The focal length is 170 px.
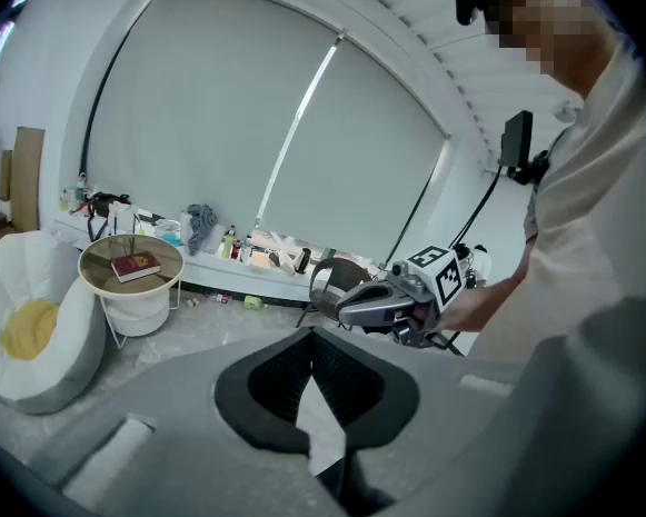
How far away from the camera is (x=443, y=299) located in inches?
8.17

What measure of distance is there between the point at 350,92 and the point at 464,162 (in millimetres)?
1510

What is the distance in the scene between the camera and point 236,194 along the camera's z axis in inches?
45.31

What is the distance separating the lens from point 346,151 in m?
1.288

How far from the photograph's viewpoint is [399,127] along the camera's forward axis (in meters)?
1.317

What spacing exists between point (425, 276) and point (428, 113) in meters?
2.246

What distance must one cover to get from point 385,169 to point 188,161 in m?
1.739

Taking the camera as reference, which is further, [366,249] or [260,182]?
[366,249]

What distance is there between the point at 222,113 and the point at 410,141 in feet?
5.845

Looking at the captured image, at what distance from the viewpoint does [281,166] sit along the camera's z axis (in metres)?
1.177

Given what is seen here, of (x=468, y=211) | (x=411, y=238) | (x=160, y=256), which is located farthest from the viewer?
(x=411, y=238)

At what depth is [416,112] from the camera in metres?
1.282

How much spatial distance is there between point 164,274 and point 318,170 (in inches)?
58.63

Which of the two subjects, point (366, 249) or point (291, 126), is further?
point (366, 249)

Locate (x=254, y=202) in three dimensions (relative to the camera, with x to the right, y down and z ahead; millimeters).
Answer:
(-551, -441, 1232)

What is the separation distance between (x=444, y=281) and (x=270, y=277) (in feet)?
4.407

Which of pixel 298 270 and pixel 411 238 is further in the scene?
pixel 411 238

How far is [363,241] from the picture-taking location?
183.7cm

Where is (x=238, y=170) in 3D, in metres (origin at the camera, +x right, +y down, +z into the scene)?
(-0.635, -0.656, 1.075)

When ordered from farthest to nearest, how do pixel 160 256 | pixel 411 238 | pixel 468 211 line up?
pixel 411 238 → pixel 468 211 → pixel 160 256

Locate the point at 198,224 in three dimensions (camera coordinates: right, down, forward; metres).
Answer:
(-0.885, -0.233, 1.006)

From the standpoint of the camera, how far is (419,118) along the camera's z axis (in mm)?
1324

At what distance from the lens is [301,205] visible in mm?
1393
